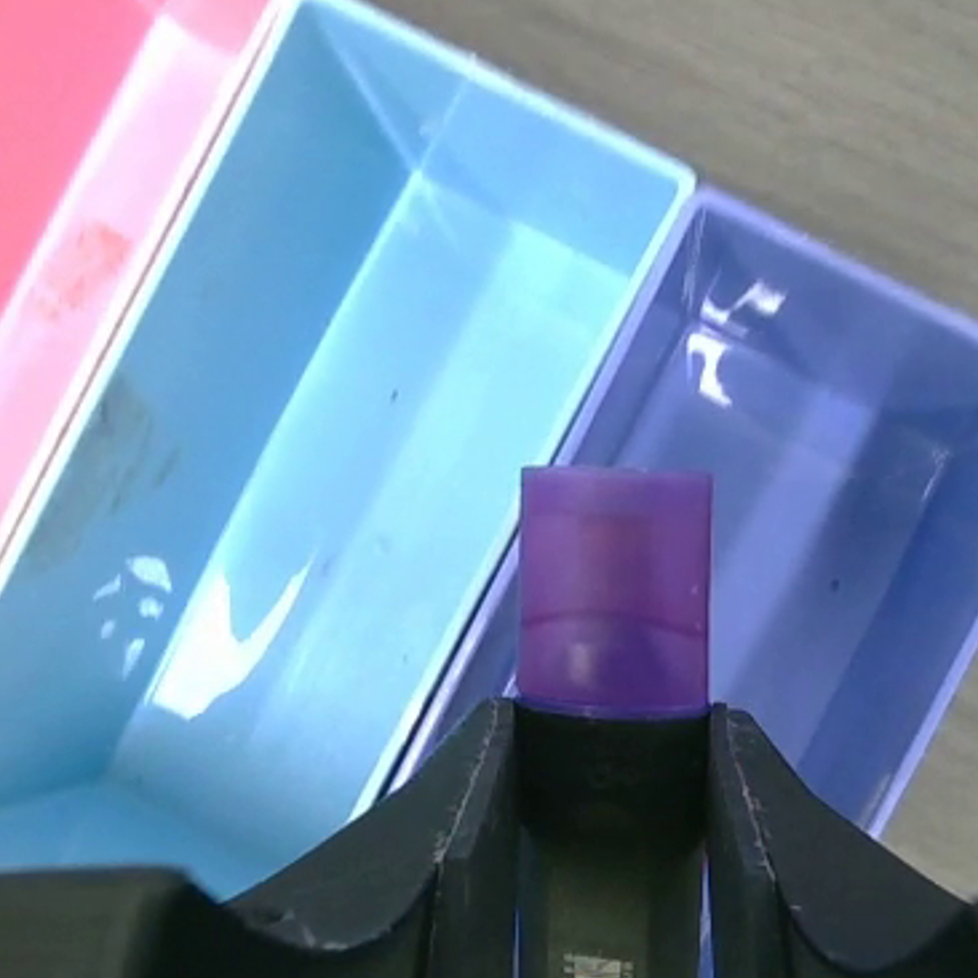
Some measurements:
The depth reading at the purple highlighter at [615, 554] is 13.4 cm.
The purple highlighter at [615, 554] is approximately 2.5 cm in width.
